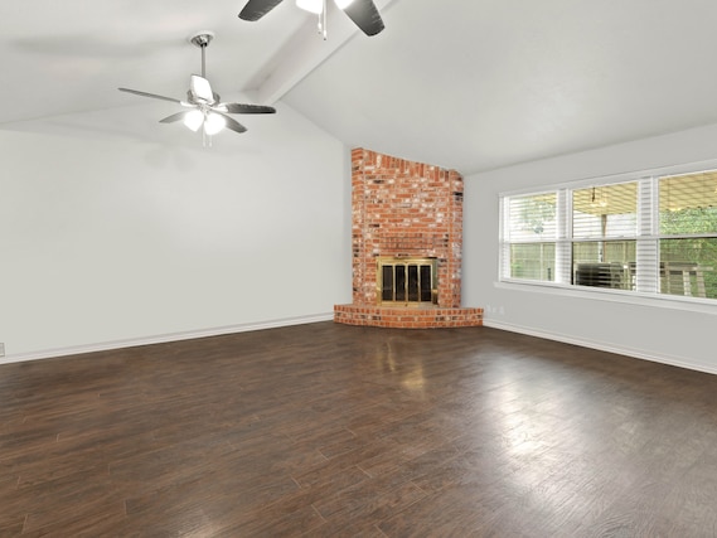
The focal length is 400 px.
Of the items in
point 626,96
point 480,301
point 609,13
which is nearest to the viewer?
point 609,13

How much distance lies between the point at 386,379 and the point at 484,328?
2673 mm

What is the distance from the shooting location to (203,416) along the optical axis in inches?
111

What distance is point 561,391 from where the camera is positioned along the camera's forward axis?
10.6 ft

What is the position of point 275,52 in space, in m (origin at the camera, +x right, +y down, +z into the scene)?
(-0.91, -2.36, 4.36)

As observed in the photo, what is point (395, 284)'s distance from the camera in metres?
6.30

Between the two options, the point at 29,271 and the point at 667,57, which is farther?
the point at 29,271

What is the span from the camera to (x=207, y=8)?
3013 mm

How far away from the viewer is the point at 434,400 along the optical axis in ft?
10.0

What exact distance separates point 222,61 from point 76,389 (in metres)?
3.42

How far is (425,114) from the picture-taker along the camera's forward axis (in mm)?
4791

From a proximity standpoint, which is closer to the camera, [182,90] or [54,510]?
[54,510]

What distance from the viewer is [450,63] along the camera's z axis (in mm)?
3827

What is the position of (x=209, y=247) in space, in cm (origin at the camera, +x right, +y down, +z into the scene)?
(-197, -28, 530)

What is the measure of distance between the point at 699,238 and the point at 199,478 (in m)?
4.65

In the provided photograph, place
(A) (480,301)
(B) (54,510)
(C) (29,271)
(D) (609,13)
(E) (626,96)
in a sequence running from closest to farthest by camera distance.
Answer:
(B) (54,510) < (D) (609,13) < (E) (626,96) < (C) (29,271) < (A) (480,301)

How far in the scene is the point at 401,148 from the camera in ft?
19.1

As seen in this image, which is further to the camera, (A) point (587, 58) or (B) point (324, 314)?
(B) point (324, 314)

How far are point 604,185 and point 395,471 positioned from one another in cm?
412

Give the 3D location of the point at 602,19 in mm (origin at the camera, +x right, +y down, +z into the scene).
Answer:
(1772, -1808, 2885)

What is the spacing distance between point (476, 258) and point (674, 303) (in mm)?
2521

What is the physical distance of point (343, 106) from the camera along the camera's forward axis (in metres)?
5.33

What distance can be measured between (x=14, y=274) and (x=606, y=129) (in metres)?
6.23
